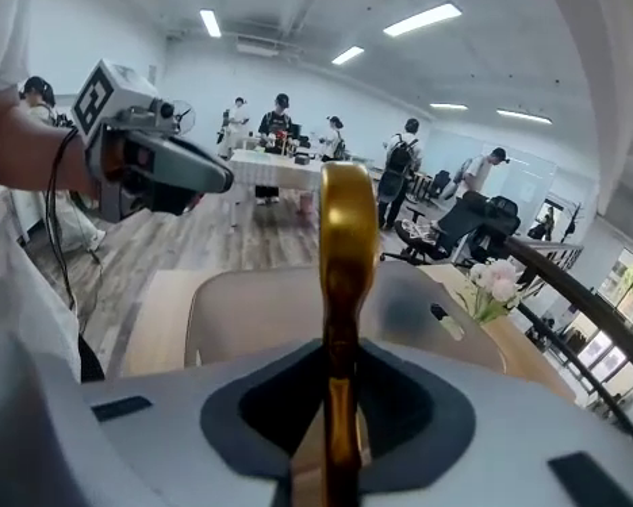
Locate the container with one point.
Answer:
[248, 303]

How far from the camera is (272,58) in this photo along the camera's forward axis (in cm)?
358.6

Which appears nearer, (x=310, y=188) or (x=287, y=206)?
(x=310, y=188)

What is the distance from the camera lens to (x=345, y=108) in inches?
173.49

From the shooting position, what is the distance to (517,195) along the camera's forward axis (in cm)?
326.0

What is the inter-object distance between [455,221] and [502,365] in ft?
6.974

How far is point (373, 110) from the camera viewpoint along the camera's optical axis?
14.646 ft

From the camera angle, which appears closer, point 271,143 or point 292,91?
point 271,143

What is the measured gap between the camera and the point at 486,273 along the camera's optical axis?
35.6cm

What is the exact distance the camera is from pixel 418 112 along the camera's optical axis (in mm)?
4548

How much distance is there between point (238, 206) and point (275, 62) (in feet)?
12.649

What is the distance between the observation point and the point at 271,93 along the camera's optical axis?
4037 mm

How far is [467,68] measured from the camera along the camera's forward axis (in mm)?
2591

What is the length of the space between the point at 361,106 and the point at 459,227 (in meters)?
4.418

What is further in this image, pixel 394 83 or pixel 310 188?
pixel 394 83

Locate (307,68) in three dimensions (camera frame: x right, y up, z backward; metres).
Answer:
(-0.334, 4.394, -3.807)

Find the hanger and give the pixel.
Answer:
(348, 250)

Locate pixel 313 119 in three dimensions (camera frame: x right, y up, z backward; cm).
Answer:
(-15.1, 330.6, -447.4)

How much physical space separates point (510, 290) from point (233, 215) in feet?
8.841
